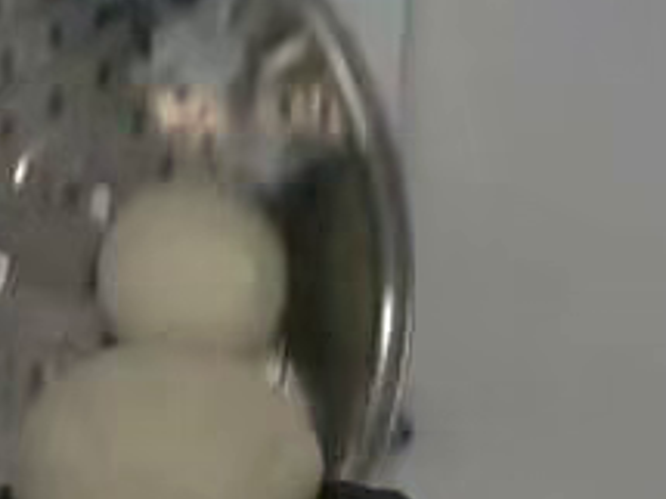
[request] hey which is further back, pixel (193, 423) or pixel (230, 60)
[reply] pixel (230, 60)
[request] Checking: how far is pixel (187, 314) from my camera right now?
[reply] 36.1cm
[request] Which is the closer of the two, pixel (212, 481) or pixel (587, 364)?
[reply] pixel (212, 481)
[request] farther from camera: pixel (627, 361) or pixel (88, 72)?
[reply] pixel (627, 361)
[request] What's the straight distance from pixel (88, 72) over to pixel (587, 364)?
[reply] 30.9cm
